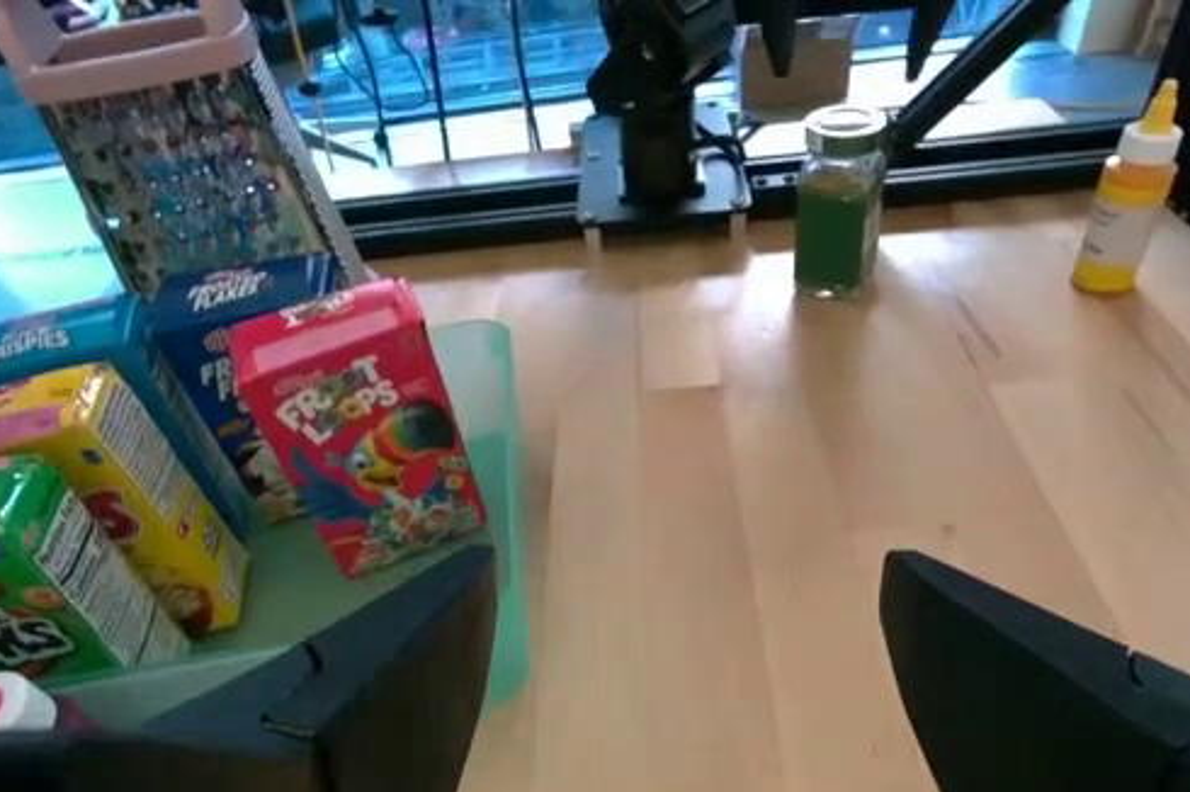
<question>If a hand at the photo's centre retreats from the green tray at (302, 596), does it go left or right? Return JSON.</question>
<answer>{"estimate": "right"}</answer>
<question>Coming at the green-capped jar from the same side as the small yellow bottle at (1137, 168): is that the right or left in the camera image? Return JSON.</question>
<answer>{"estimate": "right"}</answer>
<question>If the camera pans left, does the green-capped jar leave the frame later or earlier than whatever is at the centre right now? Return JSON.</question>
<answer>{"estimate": "earlier"}</answer>
